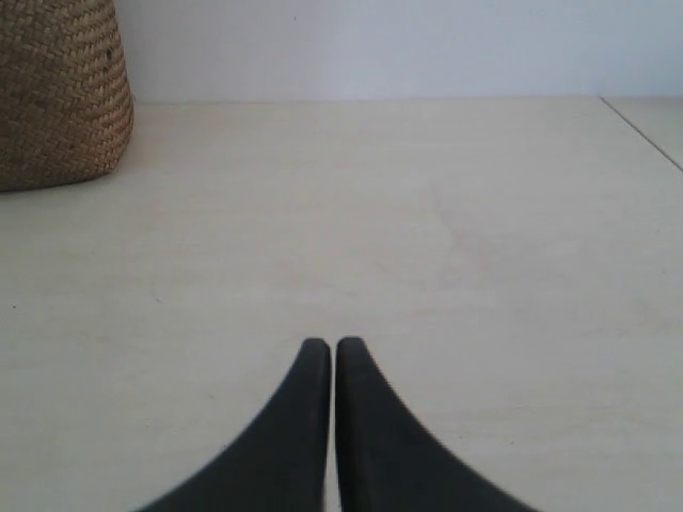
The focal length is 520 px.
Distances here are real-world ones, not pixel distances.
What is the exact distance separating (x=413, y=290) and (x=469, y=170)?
18.9cm

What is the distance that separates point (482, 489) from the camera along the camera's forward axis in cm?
6.4

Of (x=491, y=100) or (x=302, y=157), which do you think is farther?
(x=491, y=100)

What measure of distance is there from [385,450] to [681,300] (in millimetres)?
379

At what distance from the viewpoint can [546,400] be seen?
30.6 cm

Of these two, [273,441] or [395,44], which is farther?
[395,44]

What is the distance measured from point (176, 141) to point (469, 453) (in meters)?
0.44

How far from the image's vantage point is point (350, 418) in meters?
0.08

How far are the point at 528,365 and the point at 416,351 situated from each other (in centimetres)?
6.8

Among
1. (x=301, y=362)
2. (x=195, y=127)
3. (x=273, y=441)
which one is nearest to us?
(x=273, y=441)

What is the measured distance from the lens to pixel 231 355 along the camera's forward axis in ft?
1.10

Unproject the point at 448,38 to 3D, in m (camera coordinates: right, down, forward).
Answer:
(0.127, -0.225, 0.617)

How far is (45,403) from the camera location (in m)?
0.31

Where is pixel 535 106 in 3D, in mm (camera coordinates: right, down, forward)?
(237, -153, 643)

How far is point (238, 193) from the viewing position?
0.49 metres

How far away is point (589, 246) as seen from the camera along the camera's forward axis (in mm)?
420

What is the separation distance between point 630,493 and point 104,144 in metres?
0.48

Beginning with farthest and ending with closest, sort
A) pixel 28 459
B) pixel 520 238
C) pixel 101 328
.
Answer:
pixel 520 238 > pixel 101 328 > pixel 28 459

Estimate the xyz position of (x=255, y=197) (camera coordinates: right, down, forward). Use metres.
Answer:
(-0.077, -0.031, 0.481)

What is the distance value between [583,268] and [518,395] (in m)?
0.14

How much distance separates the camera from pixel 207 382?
0.32m

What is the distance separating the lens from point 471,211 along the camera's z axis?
460 mm
